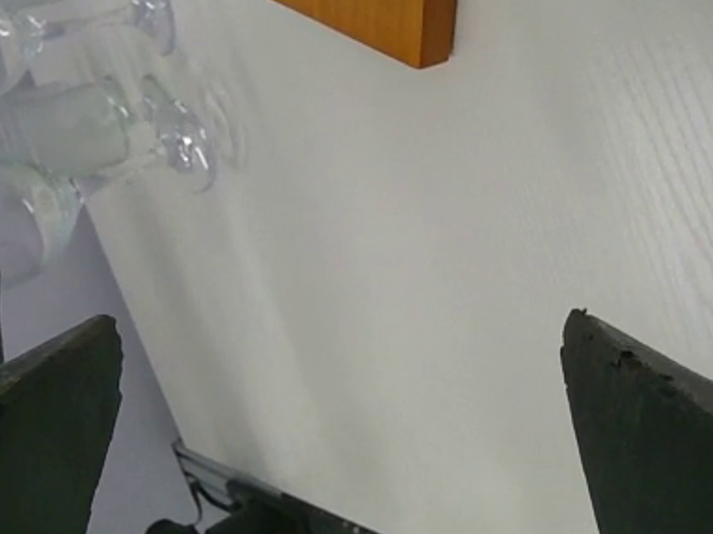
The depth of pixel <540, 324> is 333 mm.
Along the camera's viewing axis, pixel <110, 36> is 638 mm out.
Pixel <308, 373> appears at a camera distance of 567 mm.
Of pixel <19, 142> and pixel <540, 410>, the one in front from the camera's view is pixel <540, 410>.
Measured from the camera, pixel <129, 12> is 555 mm away.
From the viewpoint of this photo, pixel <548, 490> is 377 mm away.
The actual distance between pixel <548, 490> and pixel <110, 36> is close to 520 mm.
